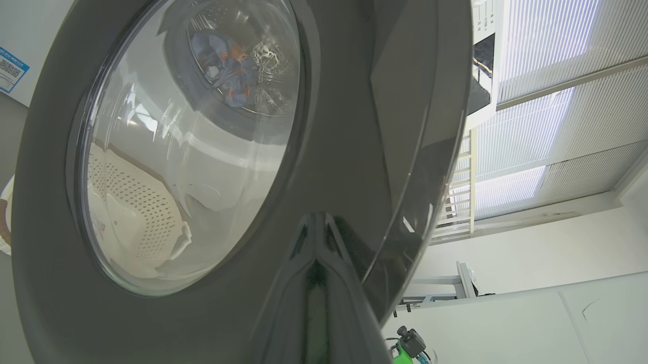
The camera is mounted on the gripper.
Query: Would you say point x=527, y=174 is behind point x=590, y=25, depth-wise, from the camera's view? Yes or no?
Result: Yes.
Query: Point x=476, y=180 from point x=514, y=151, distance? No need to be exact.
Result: 0.3 metres.
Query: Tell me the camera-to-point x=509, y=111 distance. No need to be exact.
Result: 1.4 metres.
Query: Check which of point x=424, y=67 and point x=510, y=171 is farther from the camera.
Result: Point x=510, y=171.
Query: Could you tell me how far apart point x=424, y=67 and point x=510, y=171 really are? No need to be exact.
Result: 2.1 metres.
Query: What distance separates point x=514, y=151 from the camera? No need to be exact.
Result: 1.6 metres.
